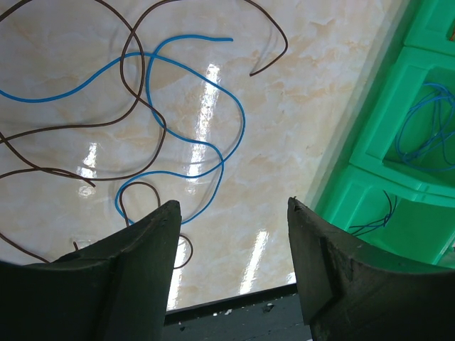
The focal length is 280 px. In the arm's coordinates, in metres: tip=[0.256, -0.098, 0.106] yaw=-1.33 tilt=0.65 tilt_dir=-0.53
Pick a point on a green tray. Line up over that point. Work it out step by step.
Green tray: pixel (431, 28)
Where the gripper would land: (179, 152)
Offset right in the image ≈ 0.229 m
Offset up in the image ≈ 0.092 m
Image right, in the arm's axes = (cos(yaw), sin(yaw)) = (cos(-1.33), sin(-1.33)) = (0.238, -0.971)
Image up, in the arm's axes = (-sin(yaw), cos(yaw)) = (0.971, 0.238)
Move = offset right × image right + offset up × image up = 0.229 × (0.238, -0.971) + 0.092 × (0.971, 0.238) = (0.144, -0.200) m
New position = tip + move = (0.256, -0.098) + (0.144, -0.200) = (0.400, -0.298) m
Distance to move = √(0.144² + (-0.200)²) = 0.246 m
Already lined up (within 0.02 m)? 0.246 ≥ 0.02, so no
